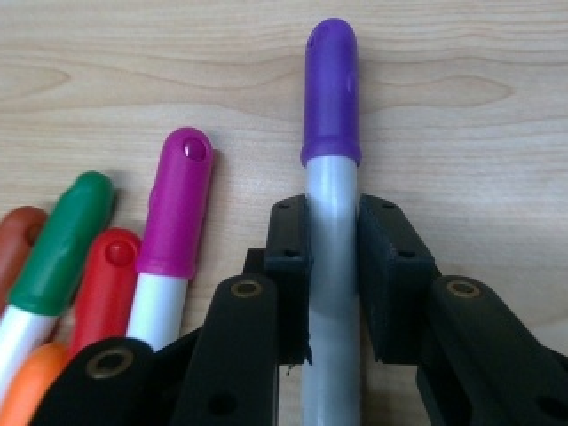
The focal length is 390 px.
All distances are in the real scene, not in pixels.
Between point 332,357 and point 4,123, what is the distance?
162 mm

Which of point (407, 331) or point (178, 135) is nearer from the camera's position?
point (407, 331)

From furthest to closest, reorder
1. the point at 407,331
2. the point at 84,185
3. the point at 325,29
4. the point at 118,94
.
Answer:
the point at 118,94 > the point at 84,185 > the point at 325,29 > the point at 407,331

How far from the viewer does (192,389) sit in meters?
0.05

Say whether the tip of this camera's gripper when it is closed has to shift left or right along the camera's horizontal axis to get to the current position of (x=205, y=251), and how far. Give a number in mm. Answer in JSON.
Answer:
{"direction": "left", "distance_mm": 37}

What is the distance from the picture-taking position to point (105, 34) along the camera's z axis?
159 millimetres

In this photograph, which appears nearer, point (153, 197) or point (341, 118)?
point (341, 118)

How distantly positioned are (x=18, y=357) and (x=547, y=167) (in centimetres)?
16.6

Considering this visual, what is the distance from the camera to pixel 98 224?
128mm

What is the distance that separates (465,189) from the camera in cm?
11.2

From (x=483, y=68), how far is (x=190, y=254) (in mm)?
107

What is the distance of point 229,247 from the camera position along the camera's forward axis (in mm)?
125

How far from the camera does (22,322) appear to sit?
0.12m

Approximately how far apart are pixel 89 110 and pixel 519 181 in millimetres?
152

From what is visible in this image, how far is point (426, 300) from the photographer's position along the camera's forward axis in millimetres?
72

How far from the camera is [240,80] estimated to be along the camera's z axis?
0.14 m

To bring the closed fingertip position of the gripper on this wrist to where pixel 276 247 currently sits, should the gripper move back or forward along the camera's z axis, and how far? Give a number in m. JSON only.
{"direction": "back", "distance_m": 0.035}

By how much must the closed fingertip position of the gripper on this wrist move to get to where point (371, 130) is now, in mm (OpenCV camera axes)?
(16, -33, 11)

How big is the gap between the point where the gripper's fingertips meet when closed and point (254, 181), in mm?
31

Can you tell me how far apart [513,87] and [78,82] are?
15.8 centimetres

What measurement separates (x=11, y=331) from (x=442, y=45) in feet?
0.53

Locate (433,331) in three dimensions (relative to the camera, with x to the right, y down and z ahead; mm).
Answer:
(27, 21, 67)

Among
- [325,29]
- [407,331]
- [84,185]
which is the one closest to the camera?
[407,331]

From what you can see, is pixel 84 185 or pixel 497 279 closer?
pixel 497 279

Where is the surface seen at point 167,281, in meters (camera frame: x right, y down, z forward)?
(-0.033, 0.020, 0.111)

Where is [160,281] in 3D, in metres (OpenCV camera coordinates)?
(-0.035, 0.020, 0.111)

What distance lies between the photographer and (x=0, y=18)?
0.575ft
